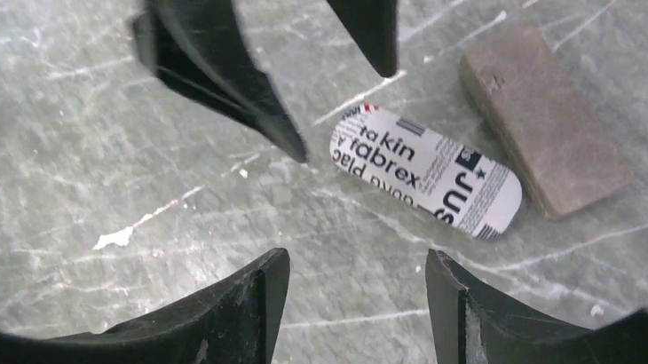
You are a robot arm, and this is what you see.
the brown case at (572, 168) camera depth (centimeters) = 29.1
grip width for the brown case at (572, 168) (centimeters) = 6.9
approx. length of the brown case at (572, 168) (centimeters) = 15.9
